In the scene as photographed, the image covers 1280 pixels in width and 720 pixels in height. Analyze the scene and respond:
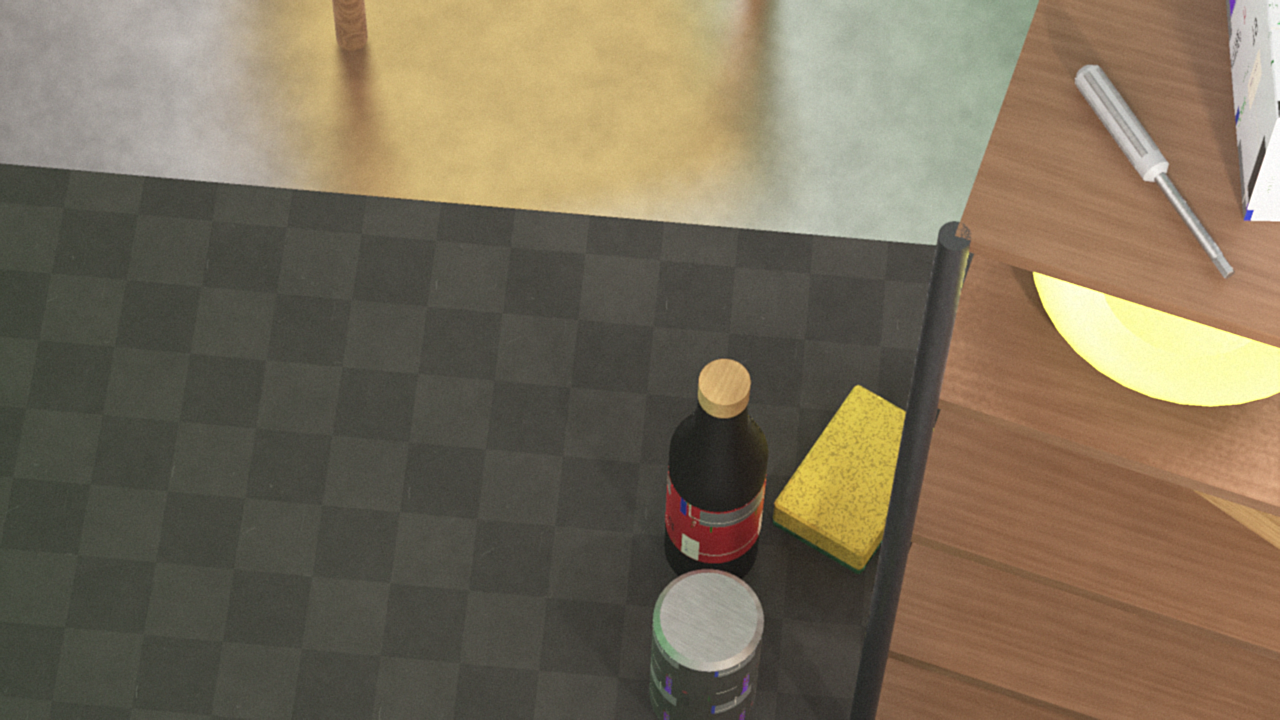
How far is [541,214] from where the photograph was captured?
8.002 ft

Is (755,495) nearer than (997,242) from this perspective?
No

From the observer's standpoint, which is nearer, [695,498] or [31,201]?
[695,498]

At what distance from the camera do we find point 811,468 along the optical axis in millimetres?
2323

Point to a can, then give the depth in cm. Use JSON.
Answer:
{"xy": [705, 648], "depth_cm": 216.6}

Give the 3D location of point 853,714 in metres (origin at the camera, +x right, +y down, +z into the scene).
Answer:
(0.128, 0.213, 2.199)

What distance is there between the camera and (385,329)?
7.866ft

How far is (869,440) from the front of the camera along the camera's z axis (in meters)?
2.332

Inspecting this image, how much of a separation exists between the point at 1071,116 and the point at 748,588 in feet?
1.819

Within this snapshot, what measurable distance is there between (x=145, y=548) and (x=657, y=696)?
1.134 ft

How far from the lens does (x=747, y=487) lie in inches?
86.46

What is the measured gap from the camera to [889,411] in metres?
2.342

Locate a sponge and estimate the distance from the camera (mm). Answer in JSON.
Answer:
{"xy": [845, 482], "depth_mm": 2319}

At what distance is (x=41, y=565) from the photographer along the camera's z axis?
2.317 meters

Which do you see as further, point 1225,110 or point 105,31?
point 105,31

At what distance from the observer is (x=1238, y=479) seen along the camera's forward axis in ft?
5.928

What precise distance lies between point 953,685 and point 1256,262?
655mm

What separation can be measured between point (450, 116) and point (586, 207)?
5.88 inches

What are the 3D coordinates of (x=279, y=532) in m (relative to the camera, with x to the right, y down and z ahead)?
(-0.230, 0.110, 2.330)
